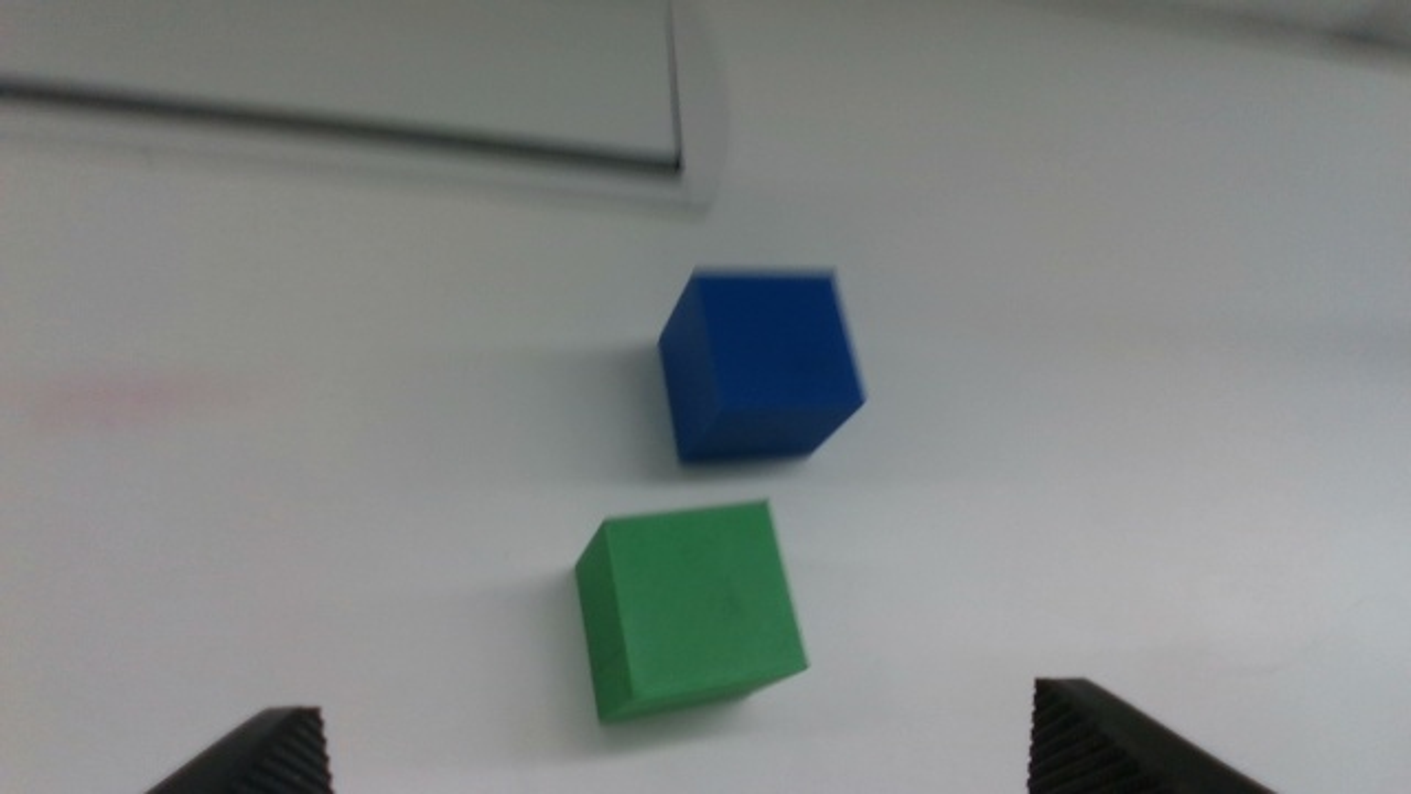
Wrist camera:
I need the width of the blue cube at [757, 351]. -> 6 cm
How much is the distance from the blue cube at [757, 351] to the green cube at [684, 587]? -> 7 cm
